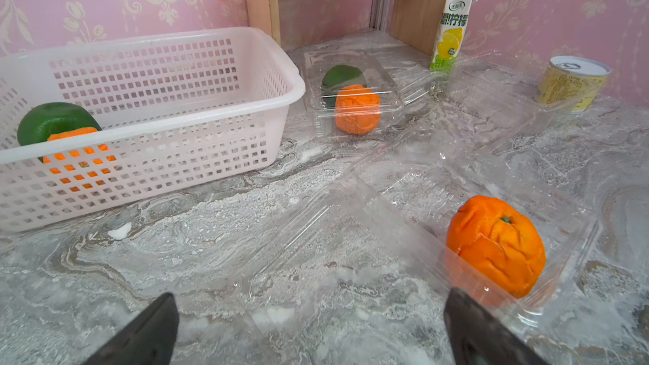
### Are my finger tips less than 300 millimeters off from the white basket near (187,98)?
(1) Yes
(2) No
2

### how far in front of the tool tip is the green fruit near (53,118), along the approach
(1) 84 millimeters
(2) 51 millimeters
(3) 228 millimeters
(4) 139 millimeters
3

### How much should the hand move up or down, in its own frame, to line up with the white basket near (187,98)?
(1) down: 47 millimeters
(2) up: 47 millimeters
1

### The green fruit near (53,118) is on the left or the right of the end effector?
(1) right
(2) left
2

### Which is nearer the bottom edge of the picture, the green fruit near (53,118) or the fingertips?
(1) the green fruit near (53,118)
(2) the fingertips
2

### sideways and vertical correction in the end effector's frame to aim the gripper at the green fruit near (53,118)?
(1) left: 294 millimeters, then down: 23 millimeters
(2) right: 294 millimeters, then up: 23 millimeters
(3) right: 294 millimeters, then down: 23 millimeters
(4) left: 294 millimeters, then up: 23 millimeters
1

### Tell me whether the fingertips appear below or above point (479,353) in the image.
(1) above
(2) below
1

